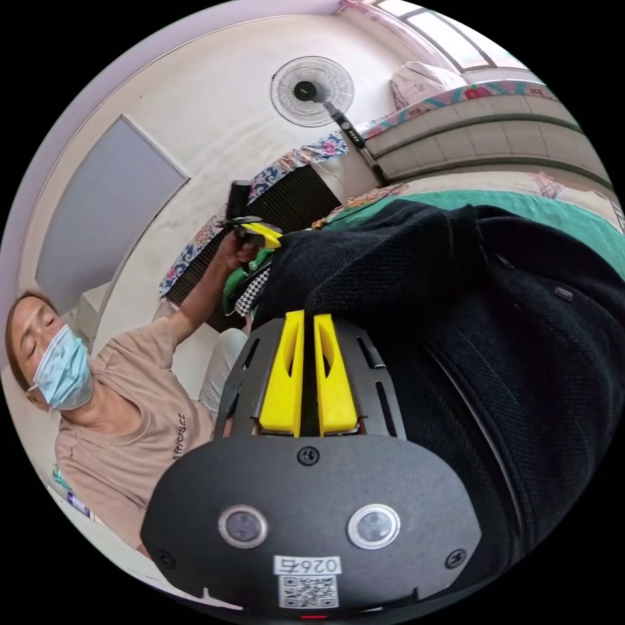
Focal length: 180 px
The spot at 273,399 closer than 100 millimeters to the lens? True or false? True
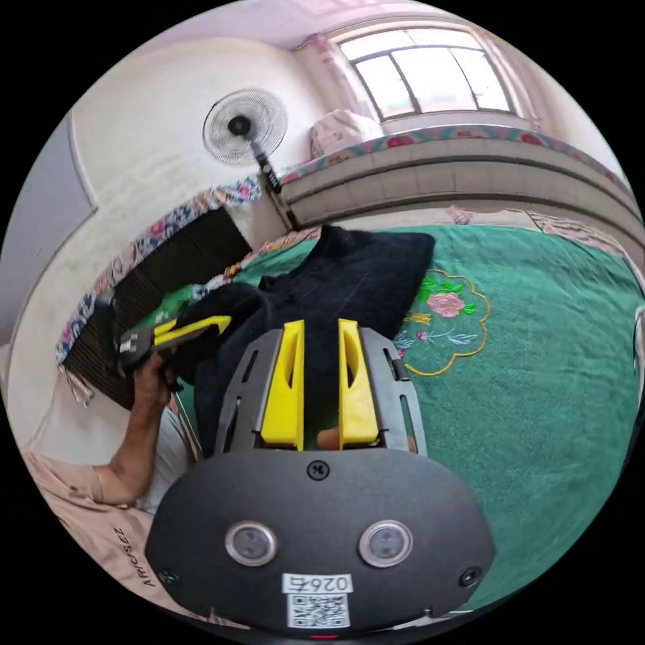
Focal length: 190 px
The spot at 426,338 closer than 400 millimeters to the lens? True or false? True
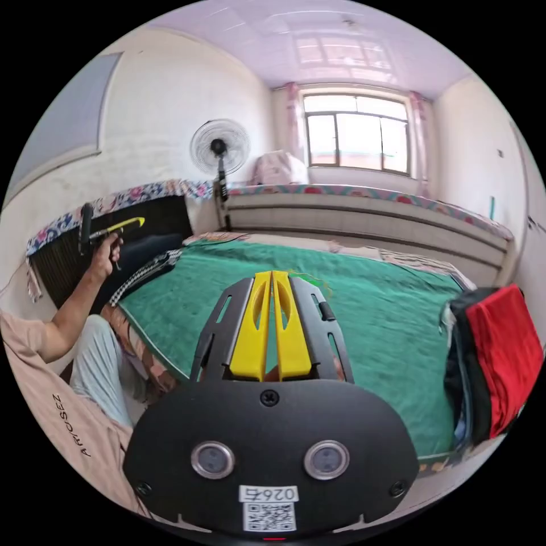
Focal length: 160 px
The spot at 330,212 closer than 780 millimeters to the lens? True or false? False
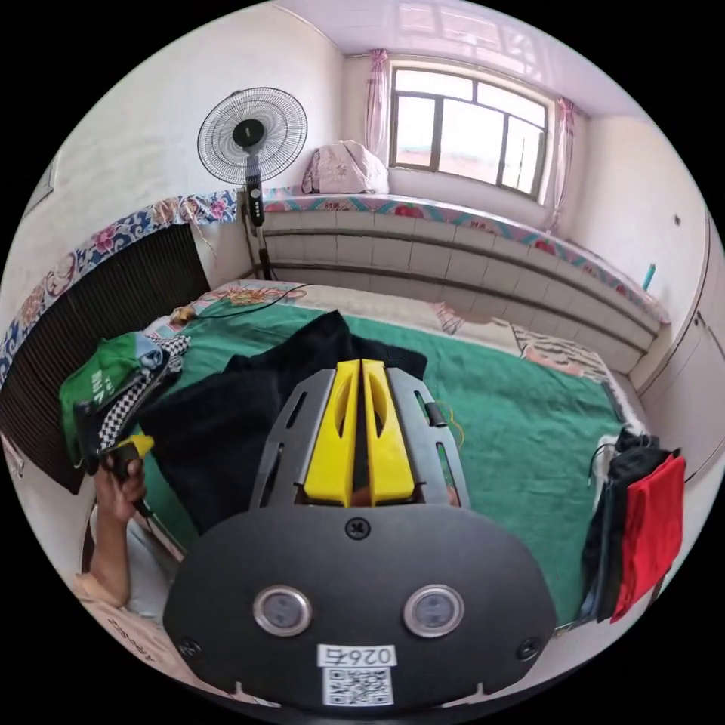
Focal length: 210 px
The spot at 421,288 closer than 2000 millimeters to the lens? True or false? True
